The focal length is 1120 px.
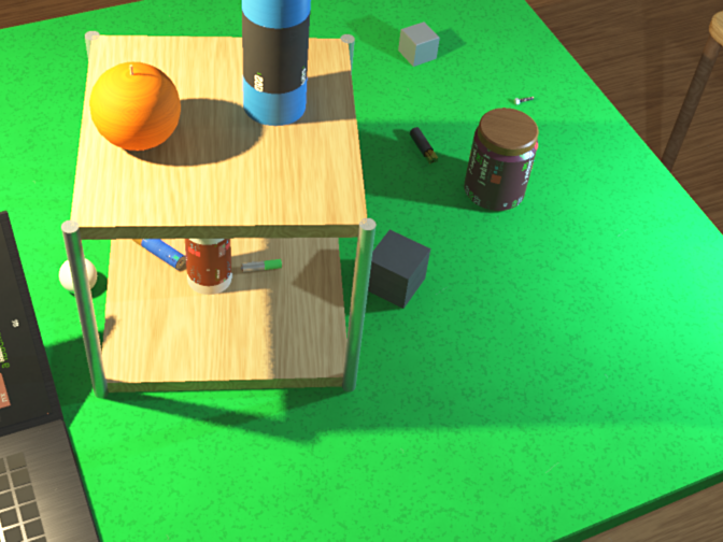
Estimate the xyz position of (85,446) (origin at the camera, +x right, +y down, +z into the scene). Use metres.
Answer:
(-0.274, 0.174, 1.118)

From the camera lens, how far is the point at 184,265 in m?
1.253

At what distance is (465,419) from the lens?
117.0 cm

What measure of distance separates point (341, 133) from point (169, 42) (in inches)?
8.27

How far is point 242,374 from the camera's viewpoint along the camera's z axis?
1.165m

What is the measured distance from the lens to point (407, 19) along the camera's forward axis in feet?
5.219

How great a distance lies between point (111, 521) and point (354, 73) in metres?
0.705

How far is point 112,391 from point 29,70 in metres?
0.520

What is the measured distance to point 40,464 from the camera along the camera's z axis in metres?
1.089

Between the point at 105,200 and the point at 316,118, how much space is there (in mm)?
217

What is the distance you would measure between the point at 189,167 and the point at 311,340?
0.877 feet

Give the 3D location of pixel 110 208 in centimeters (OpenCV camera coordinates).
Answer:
(-21.8, -5.5, 98.0)

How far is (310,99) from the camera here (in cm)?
108.8

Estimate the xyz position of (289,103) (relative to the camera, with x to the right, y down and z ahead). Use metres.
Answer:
(-0.066, -0.155, 1.045)

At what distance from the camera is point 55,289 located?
4.068ft

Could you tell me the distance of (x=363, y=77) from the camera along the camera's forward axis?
1.504m

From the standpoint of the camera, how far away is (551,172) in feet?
4.643

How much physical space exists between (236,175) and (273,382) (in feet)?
0.836
